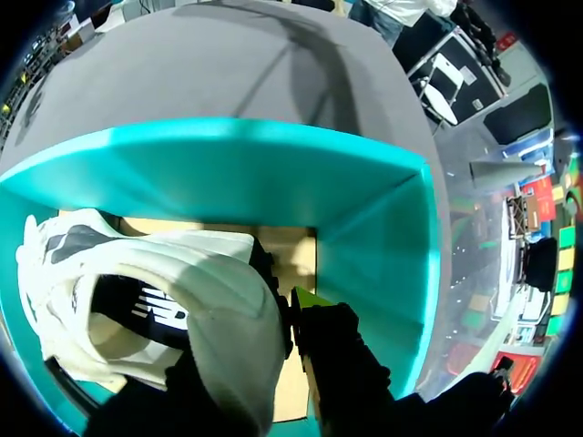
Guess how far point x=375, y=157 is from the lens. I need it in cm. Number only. 6.1
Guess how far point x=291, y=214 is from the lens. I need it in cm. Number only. 14.1
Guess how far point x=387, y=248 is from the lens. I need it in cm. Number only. 8.9
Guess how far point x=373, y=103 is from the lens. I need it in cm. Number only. 25.5
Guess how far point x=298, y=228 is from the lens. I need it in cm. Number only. 19.0
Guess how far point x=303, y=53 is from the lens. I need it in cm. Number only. 24.5
